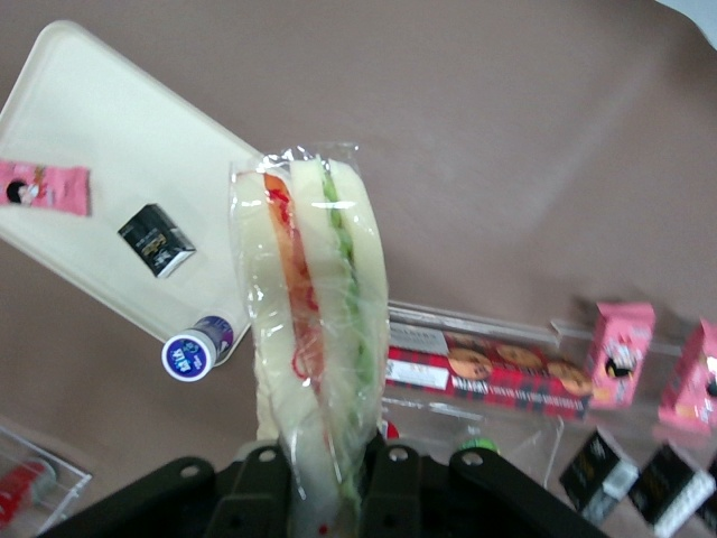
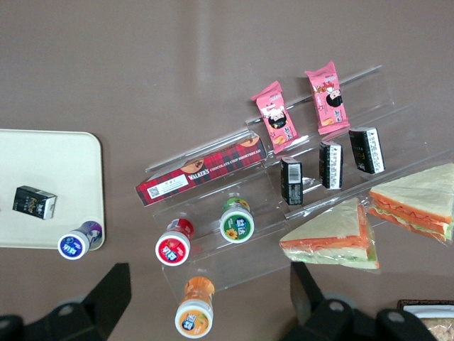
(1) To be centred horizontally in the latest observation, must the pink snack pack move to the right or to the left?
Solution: left
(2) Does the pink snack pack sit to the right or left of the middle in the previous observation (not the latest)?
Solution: left
